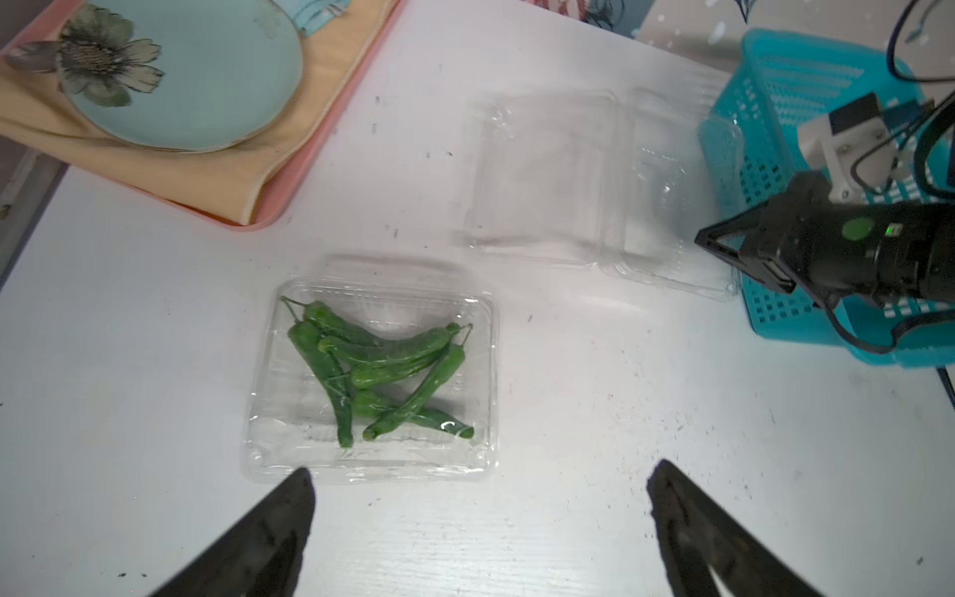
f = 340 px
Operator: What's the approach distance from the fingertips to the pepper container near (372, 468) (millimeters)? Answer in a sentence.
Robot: Along the tool axis, the pepper container near (372, 468) sits beyond the tool tip by 125 millimeters.
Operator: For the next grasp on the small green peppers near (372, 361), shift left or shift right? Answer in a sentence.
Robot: To line up with the small green peppers near (372, 361), the gripper must shift left.
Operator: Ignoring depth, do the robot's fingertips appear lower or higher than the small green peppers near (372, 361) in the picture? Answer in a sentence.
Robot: In the picture, the robot's fingertips appear lower than the small green peppers near (372, 361).
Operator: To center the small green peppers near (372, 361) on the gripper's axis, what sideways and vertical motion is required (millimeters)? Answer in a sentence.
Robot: Move the gripper 84 millimeters to the left and 83 millimeters down.
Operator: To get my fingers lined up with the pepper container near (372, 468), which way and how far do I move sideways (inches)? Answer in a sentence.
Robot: Lining my fingers up with the pepper container near (372, 468) takes a sideways move of 3.4 inches to the left.
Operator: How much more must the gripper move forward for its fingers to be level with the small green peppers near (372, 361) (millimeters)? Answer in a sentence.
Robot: The axial distance from the jaws to the small green peppers near (372, 361) is 159 millimeters.
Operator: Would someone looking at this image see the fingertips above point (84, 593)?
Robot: Yes.
